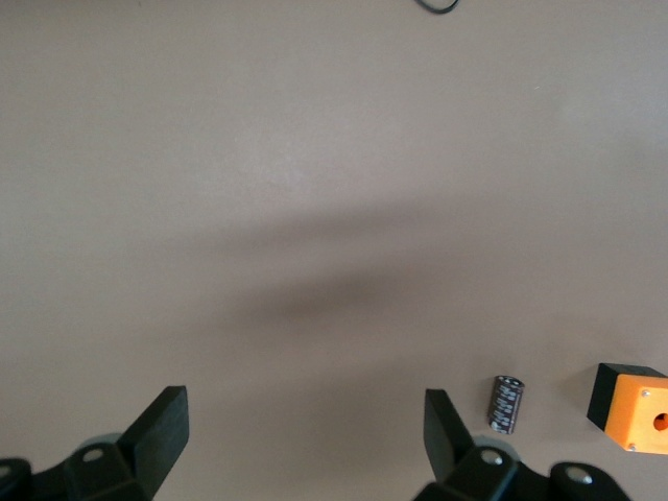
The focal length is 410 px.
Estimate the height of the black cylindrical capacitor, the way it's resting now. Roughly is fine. About 26 millimeters
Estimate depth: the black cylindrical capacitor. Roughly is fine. About 474 millimeters
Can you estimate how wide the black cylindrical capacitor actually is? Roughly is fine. About 30 millimeters
